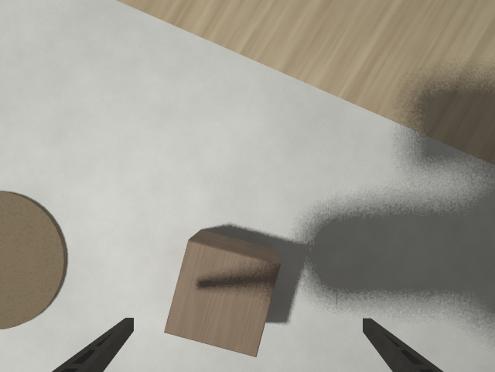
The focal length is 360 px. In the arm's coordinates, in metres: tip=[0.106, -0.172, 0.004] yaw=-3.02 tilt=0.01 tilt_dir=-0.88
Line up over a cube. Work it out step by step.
Cube: at (223, 292)
Where the gripper would land: (248, 288)
Gap right in the image ~ -0.014 m
Gap up in the image ~ -0.002 m
Image right, in the arm's axes = (cos(yaw), sin(yaw)) = (cos(-3.02), sin(-3.02)) = (-0.993, -0.121)
Image up, in the arm's axes = (-sin(yaw), cos(yaw)) = (0.121, -0.993)
Move = gap right * image right + gap up * image up = -0.014 * (-0.993, -0.121) + (-0.002) * (0.121, -0.993) = (0.014, 0.004) m
Target = tip + move = (0.106, -0.172) + (0.014, 0.004) = (0.120, -0.168) m
Length of the move = sqrt(0.014**2 + 0.004**2) = 0.015 m
Already lined up (within 0.02 m)? 0.015 < 0.02, so yes
